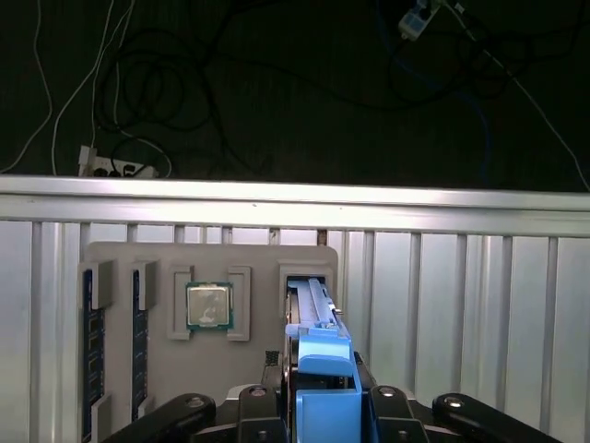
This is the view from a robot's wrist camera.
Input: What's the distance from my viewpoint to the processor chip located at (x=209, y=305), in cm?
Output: 28.5 centimetres
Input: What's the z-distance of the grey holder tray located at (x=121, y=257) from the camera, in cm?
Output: 29.6 centimetres
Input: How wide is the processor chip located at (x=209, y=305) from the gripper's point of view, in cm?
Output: 3.6 centimetres
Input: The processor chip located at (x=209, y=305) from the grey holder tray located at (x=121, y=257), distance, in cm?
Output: 8.4 centimetres
